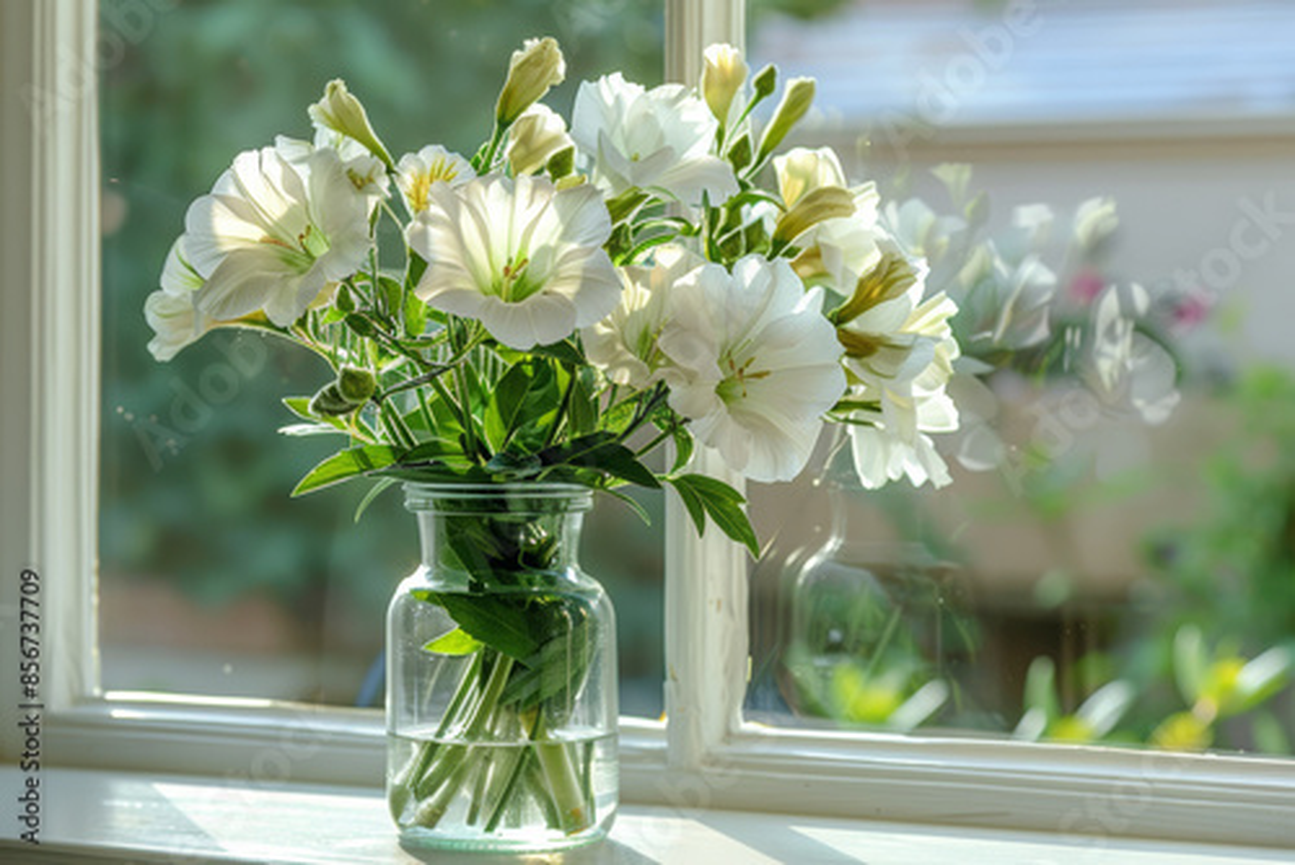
<question>What is the length of the glass jar neck at its widest or tallest, whichever is longer?
A. 63 millimeters
B. 37 millimeters
C. 109 millimeters</question>
<answer>A. 63 millimeters</answer>
<question>The length of the glass jar base is what?
A. 175 millimeters
B. 374 millimeters
C. 38 millimeters
D. 82 millimeters</question>
<answer>D. 82 millimeters</answer>
<question>the glass vase at column 501, row 674, width
A. 49 millimeters
B. 310 millimeters
C. 90 millimeters
D. 167 millimeters</question>
<answer>C. 90 millimeters</answer>
<question>The white flower at column 752, row 366 is how far from the green stem at column 459, row 754?
A. 119 millimeters
B. 340 millimeters
C. 71 millimeters
D. 201 millimeters</question>
<answer>D. 201 millimeters</answer>
<question>Quick check: width of the white flower at column 752, row 366?
A. 84 millimeters
B. 134 millimeters</question>
<answer>A. 84 millimeters</answer>
